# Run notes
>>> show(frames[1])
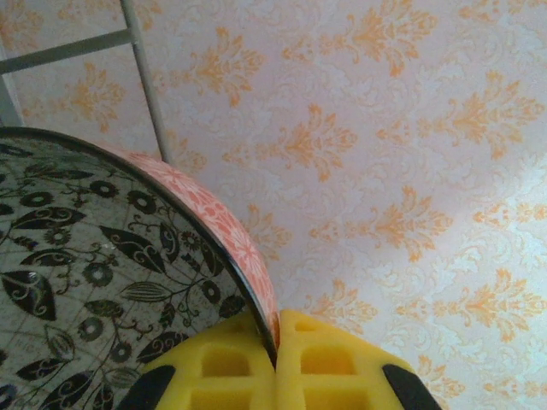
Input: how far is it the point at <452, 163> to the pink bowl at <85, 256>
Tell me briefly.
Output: Just about 23.7 centimetres.
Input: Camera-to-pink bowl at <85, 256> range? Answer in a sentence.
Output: That's 12.3 centimetres.
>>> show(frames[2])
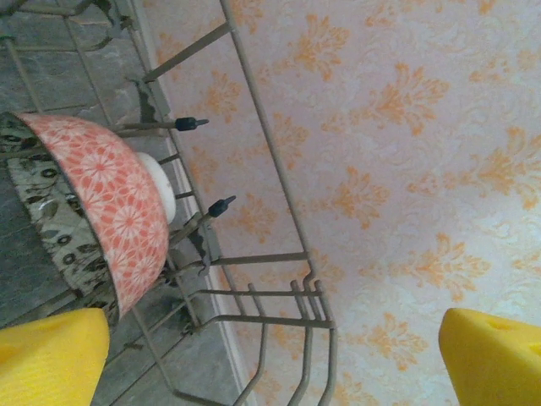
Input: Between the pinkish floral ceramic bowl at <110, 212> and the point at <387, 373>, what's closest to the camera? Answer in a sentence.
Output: The pinkish floral ceramic bowl at <110, 212> is closest.
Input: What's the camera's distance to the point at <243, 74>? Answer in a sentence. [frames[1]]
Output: It's about 26.1 centimetres away.
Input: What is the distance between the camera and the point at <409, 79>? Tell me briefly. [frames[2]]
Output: 26.1 centimetres or so.
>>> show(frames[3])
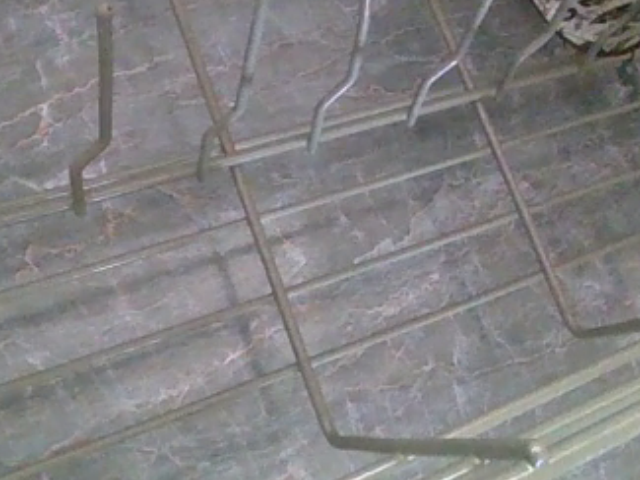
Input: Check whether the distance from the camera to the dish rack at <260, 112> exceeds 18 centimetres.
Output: yes
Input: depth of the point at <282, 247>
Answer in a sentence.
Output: It's 31.5 centimetres away.
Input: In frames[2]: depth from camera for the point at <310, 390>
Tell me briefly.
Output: Estimated at 38.5 centimetres.
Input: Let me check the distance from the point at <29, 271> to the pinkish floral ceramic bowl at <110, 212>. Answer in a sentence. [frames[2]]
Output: It's about 14.0 centimetres.
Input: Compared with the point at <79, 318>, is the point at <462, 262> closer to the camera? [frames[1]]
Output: no
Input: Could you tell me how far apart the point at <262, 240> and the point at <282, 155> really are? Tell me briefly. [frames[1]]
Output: Straight line: 7.4 centimetres.
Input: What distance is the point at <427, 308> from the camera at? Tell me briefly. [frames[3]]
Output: Estimated at 32.8 centimetres.
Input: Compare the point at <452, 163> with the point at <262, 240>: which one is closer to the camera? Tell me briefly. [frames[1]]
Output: Should be the point at <452, 163>.
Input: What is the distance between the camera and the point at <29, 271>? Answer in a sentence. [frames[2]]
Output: Its depth is about 22.4 centimetres.
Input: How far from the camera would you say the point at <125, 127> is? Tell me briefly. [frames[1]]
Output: 29.1 centimetres or so.
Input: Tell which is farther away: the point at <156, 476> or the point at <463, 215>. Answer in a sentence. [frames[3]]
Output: The point at <463, 215> is further away.
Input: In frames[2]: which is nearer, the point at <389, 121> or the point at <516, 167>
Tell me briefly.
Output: Looks like the point at <516, 167>.
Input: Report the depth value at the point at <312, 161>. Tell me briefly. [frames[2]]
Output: Roughly 32.4 centimetres.
